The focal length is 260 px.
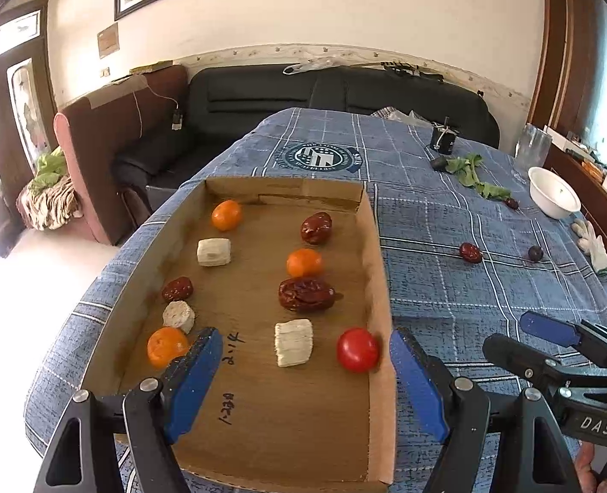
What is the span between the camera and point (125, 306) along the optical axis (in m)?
0.177

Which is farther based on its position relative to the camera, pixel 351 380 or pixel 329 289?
pixel 329 289

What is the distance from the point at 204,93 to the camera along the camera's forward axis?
1332 millimetres

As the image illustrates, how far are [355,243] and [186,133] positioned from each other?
1.472 m

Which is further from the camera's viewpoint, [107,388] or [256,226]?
[256,226]

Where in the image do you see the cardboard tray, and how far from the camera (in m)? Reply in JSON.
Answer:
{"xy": [376, 279], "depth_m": 0.211}

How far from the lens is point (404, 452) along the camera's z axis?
0.428 ft

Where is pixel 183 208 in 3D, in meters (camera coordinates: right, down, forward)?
(-0.136, -0.044, 0.274)

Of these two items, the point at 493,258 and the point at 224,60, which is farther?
the point at 224,60

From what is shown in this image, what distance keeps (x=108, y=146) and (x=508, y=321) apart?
1639 mm

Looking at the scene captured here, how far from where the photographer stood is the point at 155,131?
127.1 centimetres

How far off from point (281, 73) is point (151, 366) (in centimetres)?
147.7

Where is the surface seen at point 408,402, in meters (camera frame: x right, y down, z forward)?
(0.078, 0.116, 0.160)

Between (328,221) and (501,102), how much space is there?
1708 millimetres

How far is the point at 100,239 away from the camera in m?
1.306

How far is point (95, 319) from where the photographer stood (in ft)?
0.614

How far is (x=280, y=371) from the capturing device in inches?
6.83

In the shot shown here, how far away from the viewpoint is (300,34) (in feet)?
3.959
